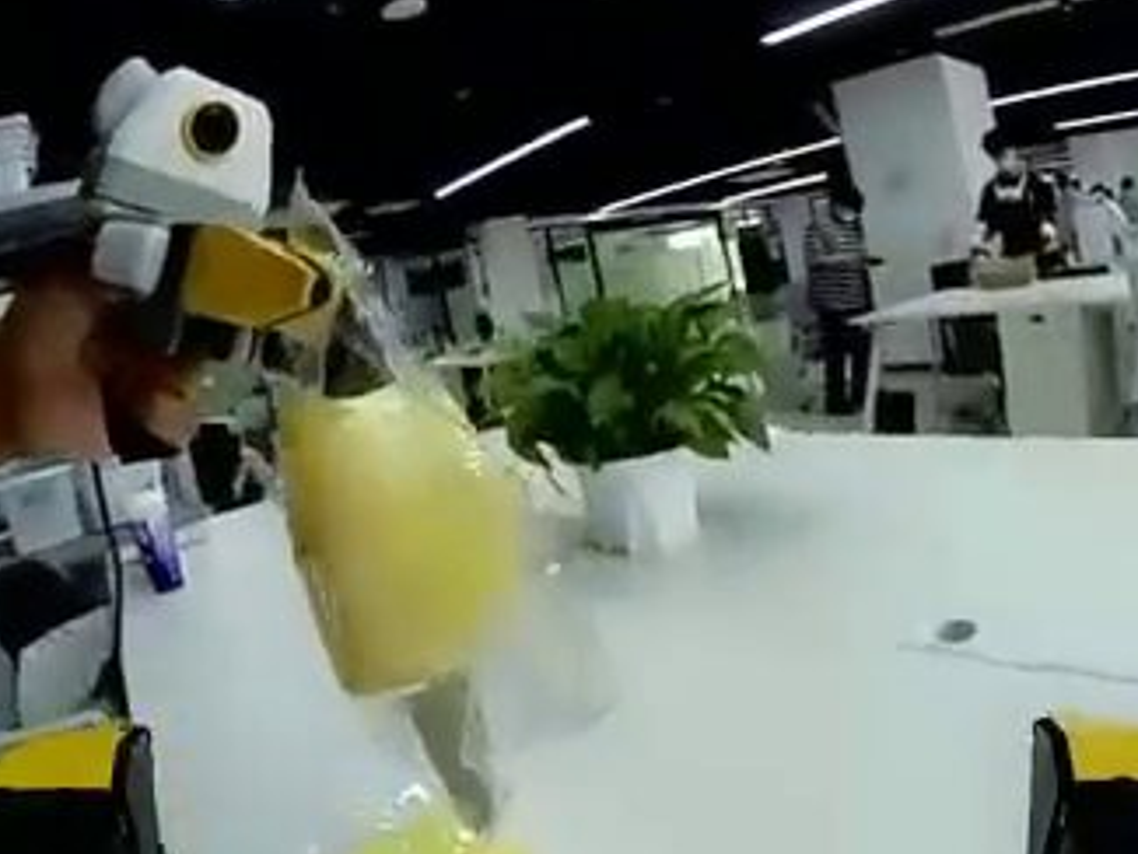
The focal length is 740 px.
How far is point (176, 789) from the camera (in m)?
0.50
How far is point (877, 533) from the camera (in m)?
0.86
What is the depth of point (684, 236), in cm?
581.1
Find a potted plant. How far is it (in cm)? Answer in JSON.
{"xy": [625, 390], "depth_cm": 84.4}
